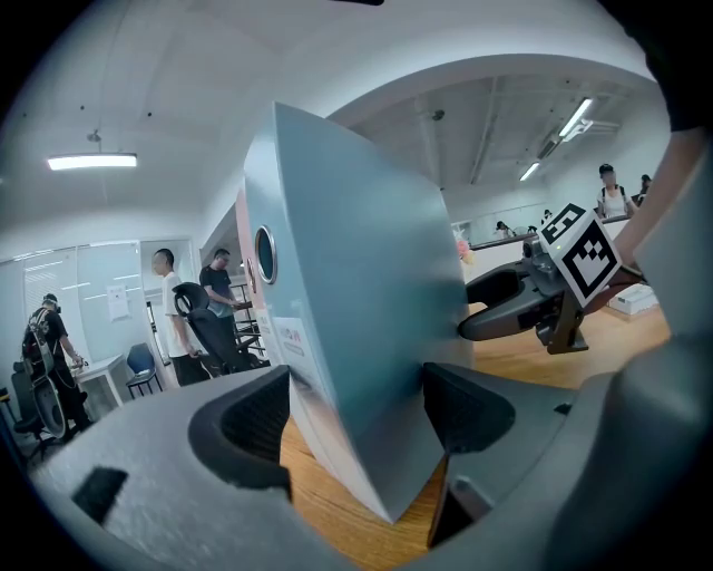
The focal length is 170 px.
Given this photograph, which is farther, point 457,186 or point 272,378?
point 457,186

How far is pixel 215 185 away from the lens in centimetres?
193.8

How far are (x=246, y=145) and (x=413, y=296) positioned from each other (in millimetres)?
2527

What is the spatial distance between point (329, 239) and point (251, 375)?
0.074m

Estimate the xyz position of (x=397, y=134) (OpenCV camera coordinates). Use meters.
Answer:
(0.831, -2.923, 2.618)

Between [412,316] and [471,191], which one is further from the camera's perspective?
[471,191]

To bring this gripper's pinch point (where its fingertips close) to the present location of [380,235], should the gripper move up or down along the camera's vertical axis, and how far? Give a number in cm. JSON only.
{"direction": "up", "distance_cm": 7.5}

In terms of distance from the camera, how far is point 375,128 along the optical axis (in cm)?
244.2

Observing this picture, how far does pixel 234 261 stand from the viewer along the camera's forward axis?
15.577ft

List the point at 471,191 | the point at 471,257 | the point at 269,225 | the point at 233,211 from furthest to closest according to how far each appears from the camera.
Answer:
the point at 471,191, the point at 233,211, the point at 471,257, the point at 269,225

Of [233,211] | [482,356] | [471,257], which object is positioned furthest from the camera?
[233,211]

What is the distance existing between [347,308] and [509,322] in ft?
0.552

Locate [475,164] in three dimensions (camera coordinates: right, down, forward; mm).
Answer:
(3429, -3379, 3591)

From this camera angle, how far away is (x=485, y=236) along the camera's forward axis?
4561mm

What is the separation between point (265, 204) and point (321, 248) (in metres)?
0.031

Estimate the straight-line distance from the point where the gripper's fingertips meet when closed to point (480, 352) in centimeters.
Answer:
34.0

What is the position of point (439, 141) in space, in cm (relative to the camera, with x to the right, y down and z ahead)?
(188.3, -315.9, 284.4)

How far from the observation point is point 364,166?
7.7cm

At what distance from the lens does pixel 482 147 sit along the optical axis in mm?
2795

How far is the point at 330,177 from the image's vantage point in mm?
61

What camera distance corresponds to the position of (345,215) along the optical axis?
0.071m

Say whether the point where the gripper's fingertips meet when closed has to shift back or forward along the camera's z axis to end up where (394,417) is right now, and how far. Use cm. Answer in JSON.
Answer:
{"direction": "back", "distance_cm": 4.3}

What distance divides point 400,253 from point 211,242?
3.354m

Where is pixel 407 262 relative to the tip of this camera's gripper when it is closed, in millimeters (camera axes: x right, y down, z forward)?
(20, -64, -23)

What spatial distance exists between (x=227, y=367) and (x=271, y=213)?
3.556 feet

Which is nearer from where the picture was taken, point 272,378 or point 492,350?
point 272,378

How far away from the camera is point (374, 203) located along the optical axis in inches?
3.02
